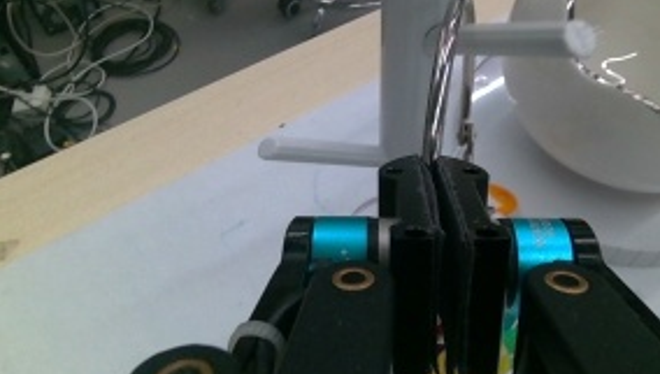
Taking depth into account, what's the distance between the spot at pixel 582,156 and the spot at pixel 31,147, in inches? Round it. Say it as you would aloud. -> fifty-one inches
Next: the spot at pixel 354,321 or the spot at pixel 91,233, which is closer to the camera? -> the spot at pixel 354,321
Tell which is farther away: the spot at pixel 647,19 or the spot at pixel 31,147. -> the spot at pixel 31,147
Could you figure out which of the spot at pixel 300,324 and the spot at pixel 582,156 is farther away? -> the spot at pixel 582,156
